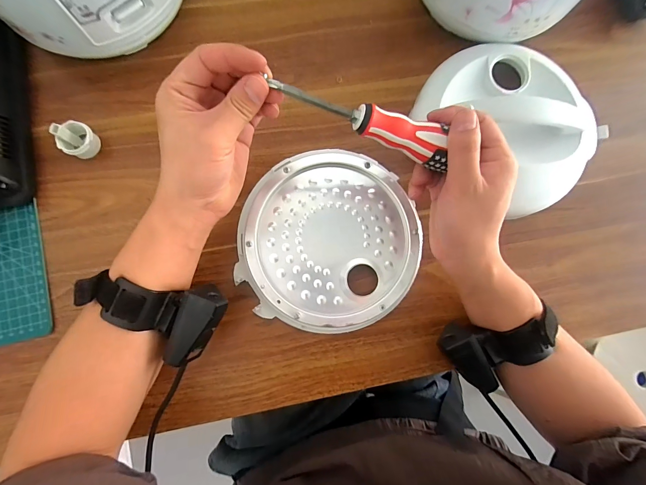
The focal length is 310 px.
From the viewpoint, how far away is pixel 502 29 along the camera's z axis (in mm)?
352

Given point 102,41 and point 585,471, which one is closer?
point 585,471

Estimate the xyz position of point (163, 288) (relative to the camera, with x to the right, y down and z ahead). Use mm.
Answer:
(-134, 39, 262)

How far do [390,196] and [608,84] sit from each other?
0.39 meters

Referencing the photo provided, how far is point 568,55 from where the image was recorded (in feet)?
1.40

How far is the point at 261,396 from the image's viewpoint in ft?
1.06

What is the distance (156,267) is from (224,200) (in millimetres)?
78

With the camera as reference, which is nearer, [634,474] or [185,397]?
[634,474]

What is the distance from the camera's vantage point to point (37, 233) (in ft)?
1.10

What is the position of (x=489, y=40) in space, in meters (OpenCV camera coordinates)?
(0.199, -0.241, 0.372)

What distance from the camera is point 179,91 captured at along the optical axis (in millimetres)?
228

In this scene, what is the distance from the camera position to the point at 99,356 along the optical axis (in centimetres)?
24.6

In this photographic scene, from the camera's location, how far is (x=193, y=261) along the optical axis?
281mm

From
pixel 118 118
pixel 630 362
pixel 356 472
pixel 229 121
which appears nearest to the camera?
pixel 229 121

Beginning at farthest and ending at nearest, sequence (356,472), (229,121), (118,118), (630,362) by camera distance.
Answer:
(630,362) > (118,118) > (356,472) > (229,121)

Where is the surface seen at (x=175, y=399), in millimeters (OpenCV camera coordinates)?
(-152, 161, 321)

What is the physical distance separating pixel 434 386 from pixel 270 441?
9.19 inches

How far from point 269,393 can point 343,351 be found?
88mm

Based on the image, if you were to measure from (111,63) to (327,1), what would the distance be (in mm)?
271

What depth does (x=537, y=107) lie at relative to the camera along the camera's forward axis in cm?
36.6

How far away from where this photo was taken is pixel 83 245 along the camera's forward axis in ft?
1.10

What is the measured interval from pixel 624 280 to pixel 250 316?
1.431 feet

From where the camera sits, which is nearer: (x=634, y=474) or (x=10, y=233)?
(x=634, y=474)
